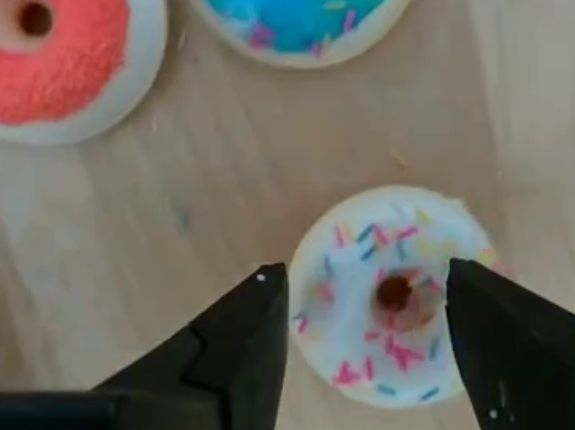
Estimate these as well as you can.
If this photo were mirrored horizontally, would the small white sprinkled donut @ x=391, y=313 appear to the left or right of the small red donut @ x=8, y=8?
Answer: Left
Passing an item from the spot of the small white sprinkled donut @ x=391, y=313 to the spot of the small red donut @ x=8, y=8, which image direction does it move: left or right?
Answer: Left
